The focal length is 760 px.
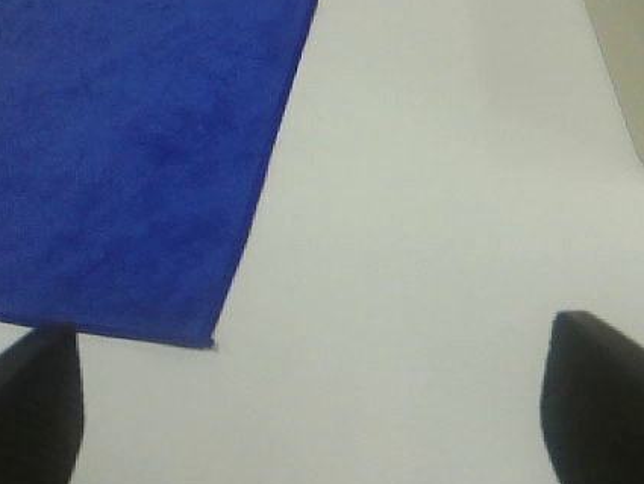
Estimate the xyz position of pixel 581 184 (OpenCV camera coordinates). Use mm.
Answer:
(149, -33, 440)

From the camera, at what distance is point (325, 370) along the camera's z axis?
1.254 feet

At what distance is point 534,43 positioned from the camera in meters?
0.504

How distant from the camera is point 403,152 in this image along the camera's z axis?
45.4cm

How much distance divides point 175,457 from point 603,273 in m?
0.237

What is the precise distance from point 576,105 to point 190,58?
0.249m

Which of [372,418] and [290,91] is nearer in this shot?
[372,418]

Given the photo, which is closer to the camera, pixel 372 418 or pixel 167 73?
pixel 372 418

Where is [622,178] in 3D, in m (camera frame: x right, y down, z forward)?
(0.173, -0.037, 0.441)

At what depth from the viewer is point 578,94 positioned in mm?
477

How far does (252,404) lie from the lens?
0.374 meters

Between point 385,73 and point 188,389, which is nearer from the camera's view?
point 188,389

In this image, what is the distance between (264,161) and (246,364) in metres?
0.127

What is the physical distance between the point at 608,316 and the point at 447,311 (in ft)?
0.264

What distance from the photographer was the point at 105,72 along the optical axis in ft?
1.587

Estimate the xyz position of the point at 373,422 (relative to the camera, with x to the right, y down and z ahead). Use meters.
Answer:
(0.024, 0.084, 0.368)

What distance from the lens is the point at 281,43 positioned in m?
0.497

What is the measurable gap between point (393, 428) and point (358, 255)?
9.5cm

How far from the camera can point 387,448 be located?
36.1cm

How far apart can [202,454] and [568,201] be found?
0.241m

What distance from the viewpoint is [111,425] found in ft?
1.208
